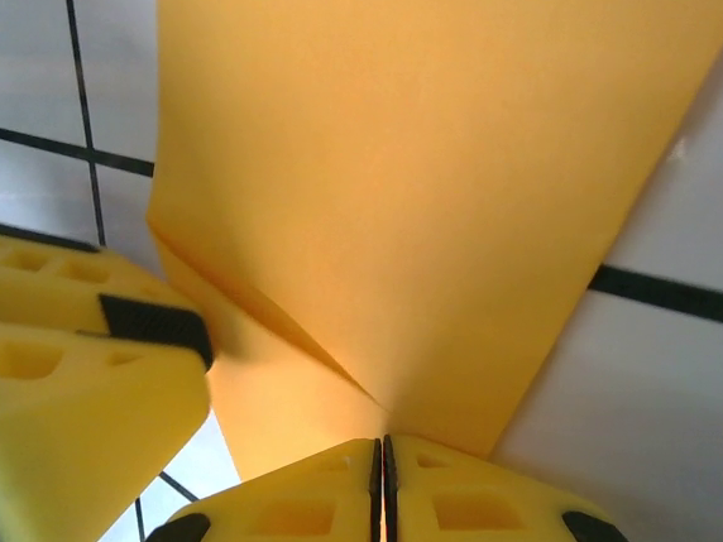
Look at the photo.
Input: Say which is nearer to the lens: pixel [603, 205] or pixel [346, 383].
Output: pixel [603, 205]
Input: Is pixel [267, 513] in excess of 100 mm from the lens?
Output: no
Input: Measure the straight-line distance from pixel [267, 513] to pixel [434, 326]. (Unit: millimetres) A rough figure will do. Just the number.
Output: 38
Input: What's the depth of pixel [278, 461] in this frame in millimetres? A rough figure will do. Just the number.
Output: 119
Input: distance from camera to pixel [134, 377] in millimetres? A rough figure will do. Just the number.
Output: 84
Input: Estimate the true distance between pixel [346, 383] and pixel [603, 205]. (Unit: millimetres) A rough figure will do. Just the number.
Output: 57
